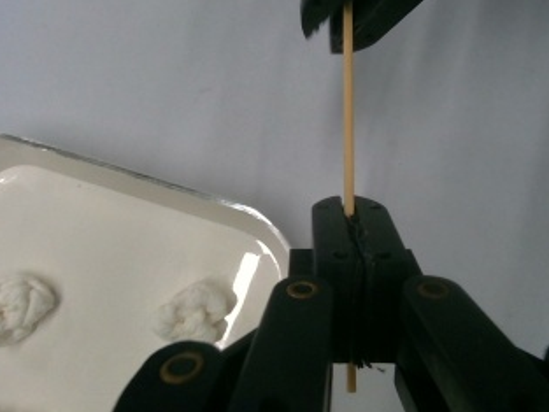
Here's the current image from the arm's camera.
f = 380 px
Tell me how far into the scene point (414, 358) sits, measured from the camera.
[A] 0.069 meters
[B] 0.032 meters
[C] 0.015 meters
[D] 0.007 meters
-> A
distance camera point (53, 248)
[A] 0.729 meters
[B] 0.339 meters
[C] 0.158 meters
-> C
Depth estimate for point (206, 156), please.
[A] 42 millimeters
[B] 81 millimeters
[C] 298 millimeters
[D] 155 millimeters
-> D
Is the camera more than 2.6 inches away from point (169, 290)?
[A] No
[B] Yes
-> B
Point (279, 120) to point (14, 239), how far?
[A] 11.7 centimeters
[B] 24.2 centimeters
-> A
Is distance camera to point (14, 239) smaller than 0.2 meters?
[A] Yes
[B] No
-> A
